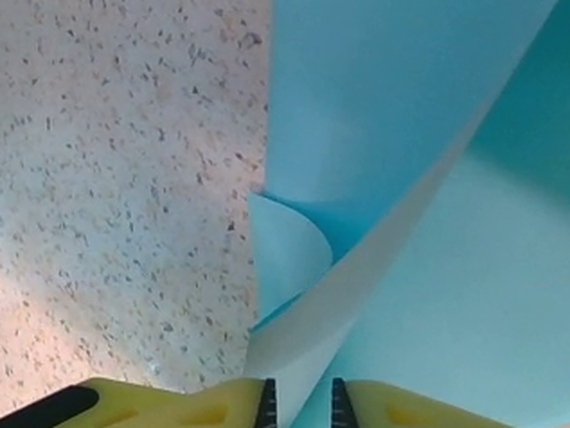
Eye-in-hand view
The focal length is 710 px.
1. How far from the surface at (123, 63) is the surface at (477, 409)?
0.125 meters.
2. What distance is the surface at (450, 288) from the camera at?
0.138 meters.
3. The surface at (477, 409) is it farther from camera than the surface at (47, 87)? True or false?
False.
